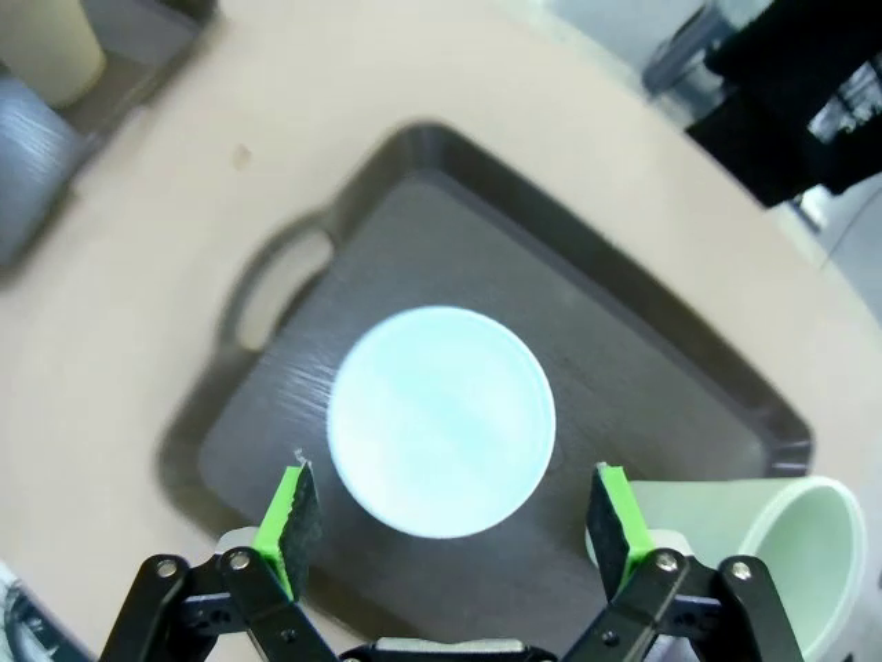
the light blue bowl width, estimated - 113 mm
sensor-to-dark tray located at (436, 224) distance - 314 mm
